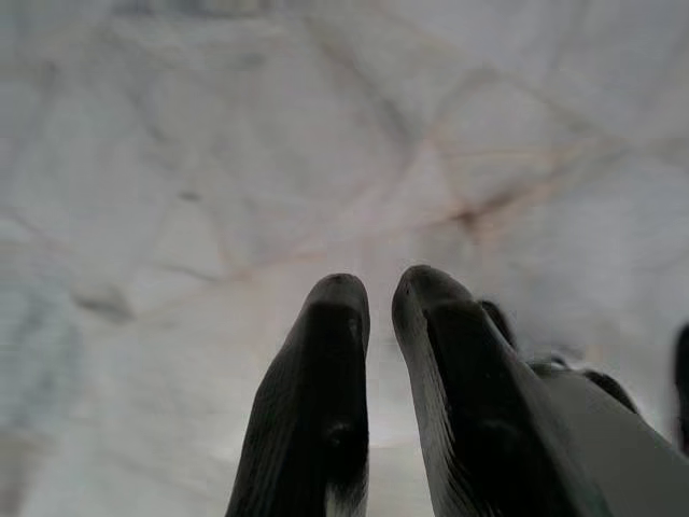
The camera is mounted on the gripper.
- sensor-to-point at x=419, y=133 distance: 727 mm.
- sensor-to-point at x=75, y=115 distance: 848 mm.
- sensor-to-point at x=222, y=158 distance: 804 mm.
